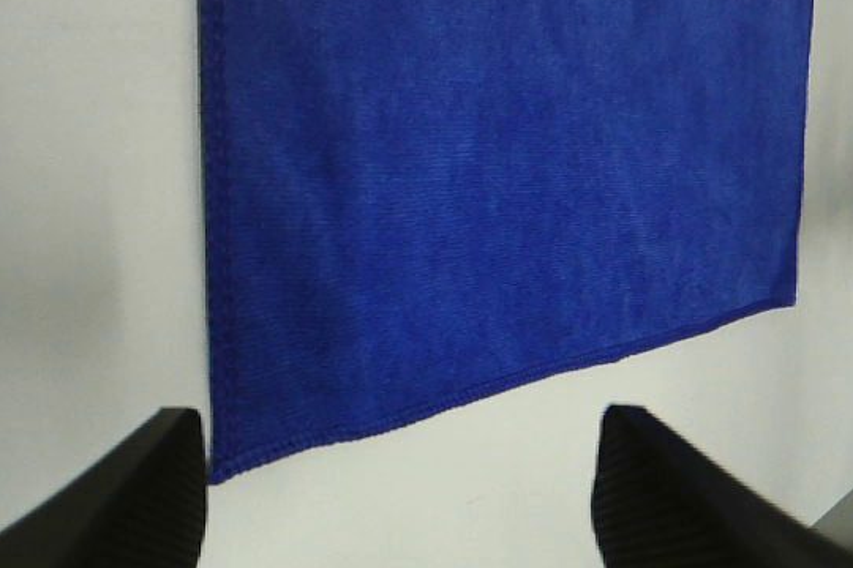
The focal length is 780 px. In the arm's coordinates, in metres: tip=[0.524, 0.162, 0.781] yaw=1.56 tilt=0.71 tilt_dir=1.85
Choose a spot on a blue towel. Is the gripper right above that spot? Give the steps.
Blue towel: pixel (503, 138)
Spot straight below the gripper: (219, 368)
Offset right in the picture: about 0.091 m
Offset up in the picture: about 0.048 m
Picture right, in the arm's axes = (cos(yaw), sin(yaw)) = (cos(1.56), sin(1.56)) = (0.011, 1.000)
Picture up, in the arm's axes = (-sin(yaw), cos(yaw)) = (-1.000, 0.011)
Move = offset right * picture right + offset up * picture up = 0.091 * (0.011, 1.000) + 0.048 * (-1.000, 0.011) = (-0.047, 0.092) m
Target = tip + move = (0.524, 0.162) + (-0.047, 0.092) = (0.477, 0.254) m
Length of the move = sqrt((-0.047)^2 + 0.092^2) = 0.103 m
Lined up (within 0.02 m)? 0.103 >= 0.02, so no
